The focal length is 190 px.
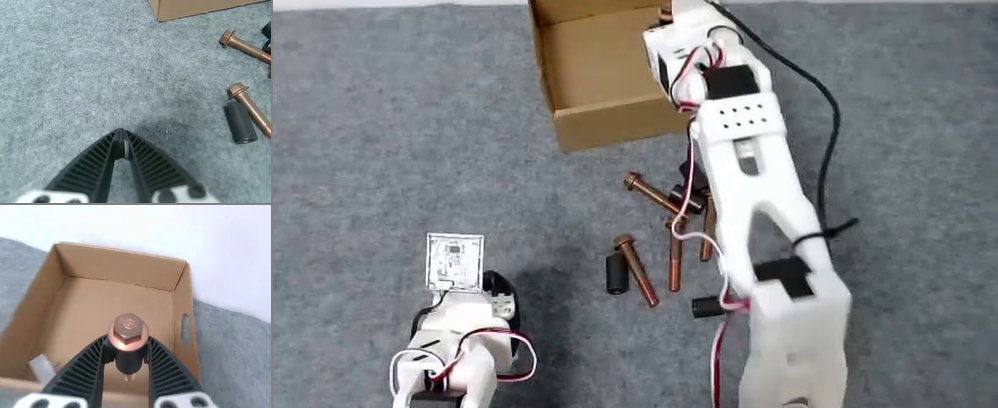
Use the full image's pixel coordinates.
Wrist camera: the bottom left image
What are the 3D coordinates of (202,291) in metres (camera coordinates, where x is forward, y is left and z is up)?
(0.313, -0.103, 0.025)

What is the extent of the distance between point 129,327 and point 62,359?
0.175 m

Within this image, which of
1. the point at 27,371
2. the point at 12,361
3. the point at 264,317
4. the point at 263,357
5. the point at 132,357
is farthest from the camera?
the point at 264,317

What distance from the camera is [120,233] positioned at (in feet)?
0.898

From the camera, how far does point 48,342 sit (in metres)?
0.255

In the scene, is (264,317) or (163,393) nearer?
(163,393)

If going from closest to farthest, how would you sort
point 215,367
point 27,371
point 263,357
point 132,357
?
point 132,357, point 27,371, point 215,367, point 263,357

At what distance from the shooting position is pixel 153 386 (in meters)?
0.087

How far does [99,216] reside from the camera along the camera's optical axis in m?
0.263

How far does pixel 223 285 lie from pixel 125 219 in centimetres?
17.3

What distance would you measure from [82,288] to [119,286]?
6.1 cm

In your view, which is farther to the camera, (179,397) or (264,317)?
(264,317)

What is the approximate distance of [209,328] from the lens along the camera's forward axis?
0.306 metres

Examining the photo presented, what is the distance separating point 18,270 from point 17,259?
0.027m

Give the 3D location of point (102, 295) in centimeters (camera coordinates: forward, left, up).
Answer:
(31.0, 6.1, 1.8)

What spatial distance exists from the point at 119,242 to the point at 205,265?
0.429 feet

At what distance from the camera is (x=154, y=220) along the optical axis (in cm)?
24.6

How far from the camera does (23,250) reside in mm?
343

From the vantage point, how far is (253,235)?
22.5cm

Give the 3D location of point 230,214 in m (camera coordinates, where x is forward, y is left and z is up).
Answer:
(0.216, -0.102, 0.104)

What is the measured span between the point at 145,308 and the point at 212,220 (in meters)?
0.154

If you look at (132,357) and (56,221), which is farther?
(56,221)

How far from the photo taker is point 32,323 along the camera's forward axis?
0.766ft
